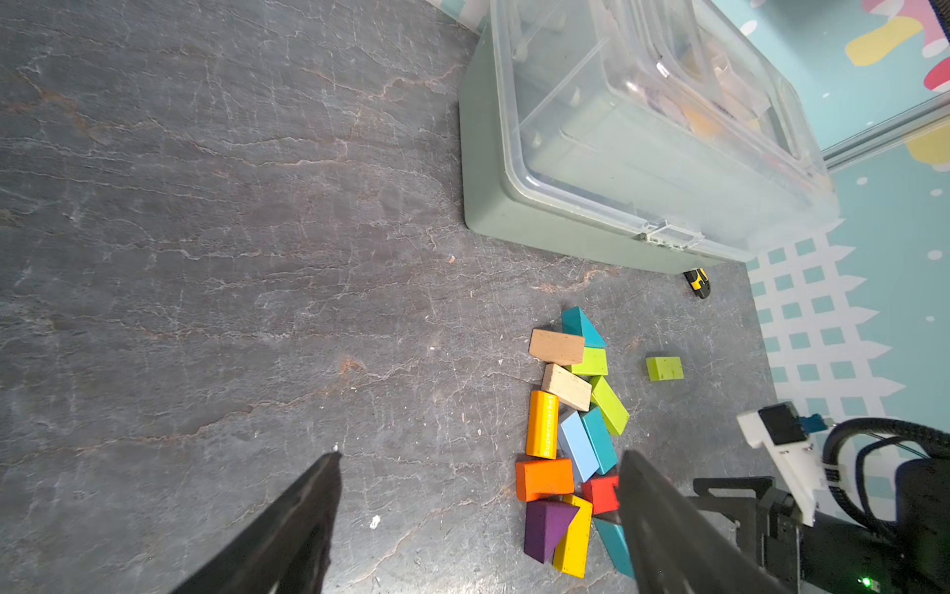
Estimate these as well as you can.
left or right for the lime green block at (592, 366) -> Right
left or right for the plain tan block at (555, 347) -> Right
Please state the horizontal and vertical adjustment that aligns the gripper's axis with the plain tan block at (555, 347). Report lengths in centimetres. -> Right: 8.5 cm; down: 13.1 cm
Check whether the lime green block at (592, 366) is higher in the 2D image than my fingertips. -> Yes
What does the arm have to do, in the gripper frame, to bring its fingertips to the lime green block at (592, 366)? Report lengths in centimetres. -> Right: 13.4 cm; down: 16.6 cm; forward: 24.9 cm
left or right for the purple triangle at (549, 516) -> Right
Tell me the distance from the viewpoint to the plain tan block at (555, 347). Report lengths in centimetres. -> About 36.4 cm
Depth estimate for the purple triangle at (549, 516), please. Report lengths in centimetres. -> About 29.5 cm
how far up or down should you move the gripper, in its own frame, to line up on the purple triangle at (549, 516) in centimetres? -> Down: 21.5 cm
